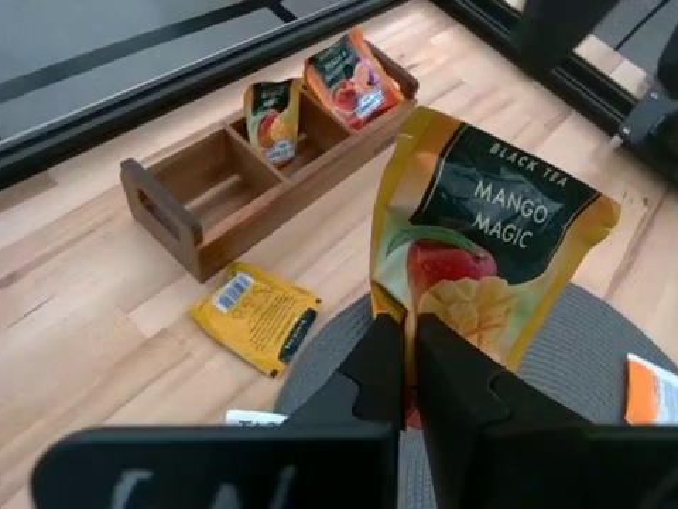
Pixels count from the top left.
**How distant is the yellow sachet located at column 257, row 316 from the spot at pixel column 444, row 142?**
23.5 cm

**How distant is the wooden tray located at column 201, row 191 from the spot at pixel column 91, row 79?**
142.6 cm

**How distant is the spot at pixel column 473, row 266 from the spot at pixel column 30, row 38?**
189.6 cm

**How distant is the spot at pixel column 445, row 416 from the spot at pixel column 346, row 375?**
1.7 cm

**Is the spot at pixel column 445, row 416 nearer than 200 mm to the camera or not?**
yes

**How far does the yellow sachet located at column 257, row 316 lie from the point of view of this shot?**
32.0 cm

